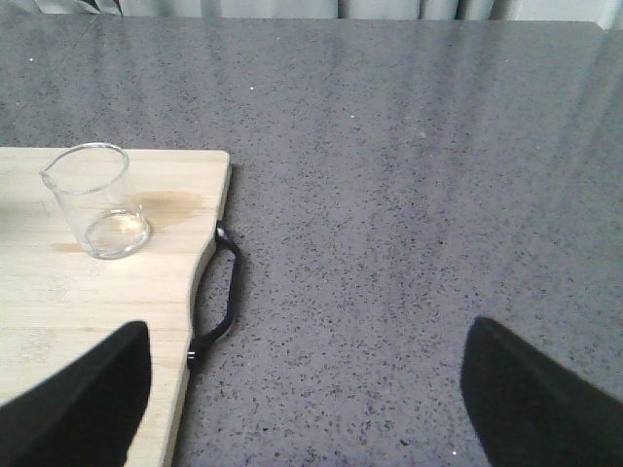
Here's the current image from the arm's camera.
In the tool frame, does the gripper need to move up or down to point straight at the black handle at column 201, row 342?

It's down in the gripper's frame.

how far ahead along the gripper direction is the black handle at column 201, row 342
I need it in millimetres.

137 millimetres.

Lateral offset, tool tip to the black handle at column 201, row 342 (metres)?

Should be 0.06 metres left.

